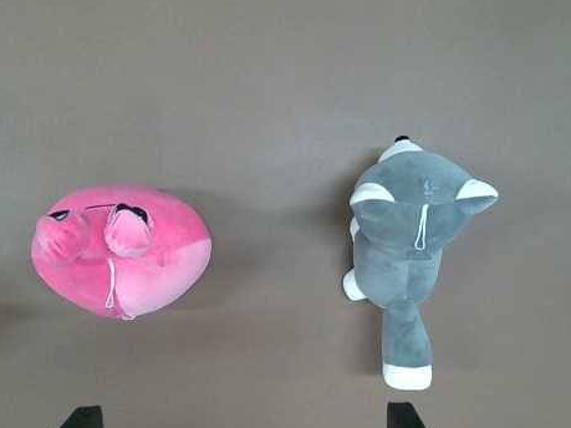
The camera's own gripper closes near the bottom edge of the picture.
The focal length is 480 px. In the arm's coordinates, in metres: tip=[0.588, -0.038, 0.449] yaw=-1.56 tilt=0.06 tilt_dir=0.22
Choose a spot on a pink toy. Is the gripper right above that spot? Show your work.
Pink toy: pixel (121, 250)
Where the gripper would land: (270, 261)
Gap right in the picture ~ -0.130 m
Gap up in the picture ~ 0.032 m
Picture right, in the arm's axes = (cos(yaw), sin(yaw)) = (cos(-1.56), sin(-1.56)) = (0.011, -1.000)
Picture up, in the arm's axes = (-sin(yaw), cos(yaw)) = (1.000, 0.011)
Move = gap right * picture right + gap up * picture up = -0.130 * (0.011, -1.000) + 0.032 * (1.000, 0.011) = (0.031, 0.130) m
Target = tip + move = (0.588, -0.038) + (0.031, 0.130) = (0.619, 0.092) m
Length of the move = sqrt(0.031**2 + 0.130**2) = 0.134 m
Lined up (within 0.02 m)? 0.134 >= 0.02, so no
